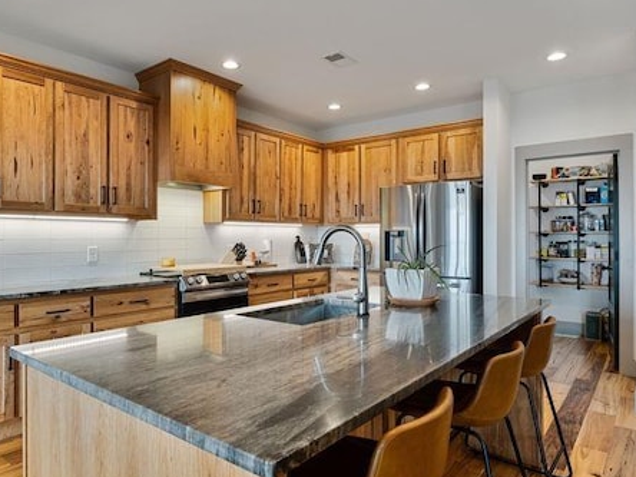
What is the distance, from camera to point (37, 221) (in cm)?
320

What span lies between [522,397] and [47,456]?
2.25m

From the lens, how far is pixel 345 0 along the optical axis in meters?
2.82

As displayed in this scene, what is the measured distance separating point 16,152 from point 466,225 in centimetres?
372

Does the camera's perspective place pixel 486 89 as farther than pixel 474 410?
Yes

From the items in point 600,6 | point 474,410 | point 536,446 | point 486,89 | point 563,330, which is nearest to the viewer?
point 474,410

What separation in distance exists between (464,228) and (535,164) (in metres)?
2.45

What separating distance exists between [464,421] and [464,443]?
1304 millimetres

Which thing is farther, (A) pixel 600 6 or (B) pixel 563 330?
(B) pixel 563 330

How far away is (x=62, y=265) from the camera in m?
3.33

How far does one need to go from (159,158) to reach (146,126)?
0.27 m

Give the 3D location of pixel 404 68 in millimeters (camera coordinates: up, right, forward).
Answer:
(1440, 720, 3973)

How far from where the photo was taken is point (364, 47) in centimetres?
353

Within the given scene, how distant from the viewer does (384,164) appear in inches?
208

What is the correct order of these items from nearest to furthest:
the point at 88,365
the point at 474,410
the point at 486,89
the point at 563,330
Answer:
the point at 88,365 → the point at 474,410 → the point at 486,89 → the point at 563,330

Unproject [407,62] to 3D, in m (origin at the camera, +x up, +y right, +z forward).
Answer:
(1.44, 0.72, 3.85)

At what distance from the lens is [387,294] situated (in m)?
2.54

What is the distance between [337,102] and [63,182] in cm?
288

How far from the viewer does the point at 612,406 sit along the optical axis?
3407mm

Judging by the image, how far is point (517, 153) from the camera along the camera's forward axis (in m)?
4.86

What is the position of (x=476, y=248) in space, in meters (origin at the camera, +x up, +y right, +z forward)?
(-0.10, 1.47, 4.47)

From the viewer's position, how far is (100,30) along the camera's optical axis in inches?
120

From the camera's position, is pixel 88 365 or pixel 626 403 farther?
pixel 626 403
